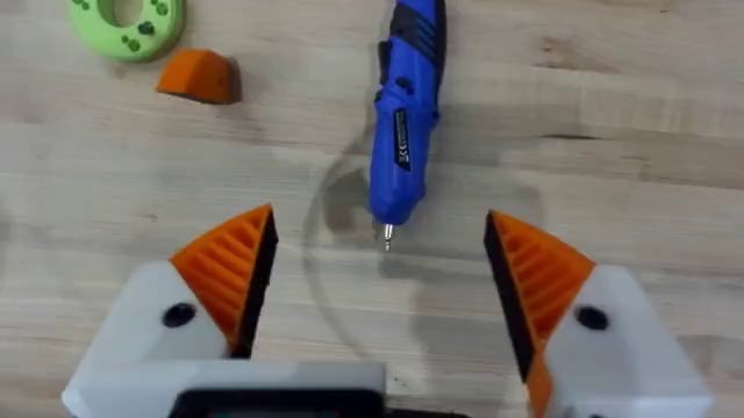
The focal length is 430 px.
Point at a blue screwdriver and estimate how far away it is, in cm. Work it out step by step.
Location: (412, 52)
Edges: (376, 122), (433, 126)
Span in the image = √((433 − 376)² + (126 − 122)²) = 57 px
True span ≈ 4.7 cm
Depth = focal length × true span ÷ span in the image = 430 × 4.7 ÷ 57 = 35.5 cm
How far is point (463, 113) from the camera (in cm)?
37.8
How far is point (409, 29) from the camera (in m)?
0.335
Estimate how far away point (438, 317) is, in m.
0.404
